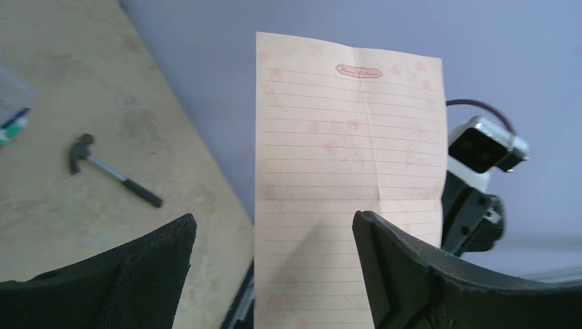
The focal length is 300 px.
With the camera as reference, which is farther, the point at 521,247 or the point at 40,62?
the point at 521,247

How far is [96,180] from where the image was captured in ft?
1.470

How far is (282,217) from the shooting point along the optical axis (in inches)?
6.77

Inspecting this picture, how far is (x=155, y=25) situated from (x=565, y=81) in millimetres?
843

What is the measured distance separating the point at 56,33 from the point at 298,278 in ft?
1.839

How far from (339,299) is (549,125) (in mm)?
639

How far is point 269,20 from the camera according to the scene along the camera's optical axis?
0.612 meters

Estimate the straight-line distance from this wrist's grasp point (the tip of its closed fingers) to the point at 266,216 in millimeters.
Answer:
24

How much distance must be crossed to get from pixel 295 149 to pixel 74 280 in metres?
0.131

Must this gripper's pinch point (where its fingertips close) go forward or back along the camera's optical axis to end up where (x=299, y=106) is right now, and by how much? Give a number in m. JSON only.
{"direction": "forward", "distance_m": 0.036}

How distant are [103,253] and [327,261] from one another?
0.117m

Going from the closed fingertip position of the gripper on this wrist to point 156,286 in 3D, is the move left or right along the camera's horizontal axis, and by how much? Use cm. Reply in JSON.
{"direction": "left", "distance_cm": 3.8}

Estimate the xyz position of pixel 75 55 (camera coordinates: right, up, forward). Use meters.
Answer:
(-0.366, 0.186, 0.485)

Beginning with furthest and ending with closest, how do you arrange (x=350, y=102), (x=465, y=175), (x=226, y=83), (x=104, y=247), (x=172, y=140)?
(x=226, y=83), (x=172, y=140), (x=104, y=247), (x=465, y=175), (x=350, y=102)

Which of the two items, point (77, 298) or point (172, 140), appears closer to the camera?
point (77, 298)

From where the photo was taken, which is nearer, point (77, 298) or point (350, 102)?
point (77, 298)

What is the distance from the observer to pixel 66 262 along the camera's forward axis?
1.238 feet

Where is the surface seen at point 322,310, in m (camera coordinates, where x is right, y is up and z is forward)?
(0.015, -0.082, 0.167)

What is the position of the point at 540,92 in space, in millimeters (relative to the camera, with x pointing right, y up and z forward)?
(463, 142, 551)

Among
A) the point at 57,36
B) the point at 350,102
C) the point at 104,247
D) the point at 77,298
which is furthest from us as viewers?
the point at 57,36

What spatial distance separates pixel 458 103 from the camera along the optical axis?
58.7 centimetres

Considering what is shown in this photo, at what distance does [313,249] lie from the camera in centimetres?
17.1

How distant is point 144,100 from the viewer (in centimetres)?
59.2

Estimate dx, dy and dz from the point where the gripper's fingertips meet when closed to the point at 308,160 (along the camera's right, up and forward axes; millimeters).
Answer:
(16, 28, 31)

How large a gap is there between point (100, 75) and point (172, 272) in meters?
0.542

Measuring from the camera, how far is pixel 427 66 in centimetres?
20.7

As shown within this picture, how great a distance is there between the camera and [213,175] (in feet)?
2.348
